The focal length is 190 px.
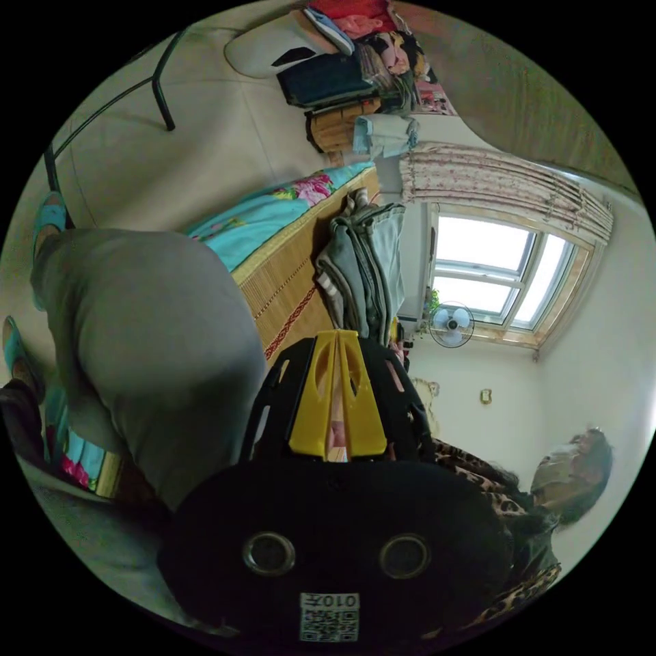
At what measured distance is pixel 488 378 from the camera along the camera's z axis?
1.91 metres

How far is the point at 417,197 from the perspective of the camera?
1187 millimetres

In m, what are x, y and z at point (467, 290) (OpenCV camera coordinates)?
(1.704, -0.556, 1.993)

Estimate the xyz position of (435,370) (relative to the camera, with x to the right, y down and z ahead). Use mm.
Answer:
(1322, 452, 2188)

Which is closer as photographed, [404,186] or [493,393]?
[404,186]

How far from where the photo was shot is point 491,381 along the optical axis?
1881mm

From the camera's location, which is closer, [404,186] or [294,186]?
[294,186]

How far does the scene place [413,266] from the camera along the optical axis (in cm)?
177.4

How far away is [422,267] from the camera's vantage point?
175.4cm

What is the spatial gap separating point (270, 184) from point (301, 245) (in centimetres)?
77.5

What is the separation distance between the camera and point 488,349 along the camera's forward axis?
2.13 meters

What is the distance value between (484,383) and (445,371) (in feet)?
1.82

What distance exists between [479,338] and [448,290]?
80.8 cm

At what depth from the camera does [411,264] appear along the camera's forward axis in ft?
5.79

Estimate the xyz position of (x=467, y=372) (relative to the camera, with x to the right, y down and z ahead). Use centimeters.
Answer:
(174.5, 47.3, 205.6)

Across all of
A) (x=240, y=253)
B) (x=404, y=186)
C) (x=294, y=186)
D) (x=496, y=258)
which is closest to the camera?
(x=240, y=253)

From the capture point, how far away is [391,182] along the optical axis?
115.6cm

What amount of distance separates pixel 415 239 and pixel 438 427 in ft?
6.39

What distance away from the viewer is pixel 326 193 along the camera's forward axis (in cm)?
33.7

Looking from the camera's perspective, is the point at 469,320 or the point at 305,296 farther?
the point at 469,320

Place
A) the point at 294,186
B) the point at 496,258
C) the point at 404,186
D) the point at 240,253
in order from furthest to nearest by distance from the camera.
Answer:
the point at 496,258 → the point at 404,186 → the point at 294,186 → the point at 240,253

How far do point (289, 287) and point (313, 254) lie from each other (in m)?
0.09

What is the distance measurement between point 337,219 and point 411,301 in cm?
204.6
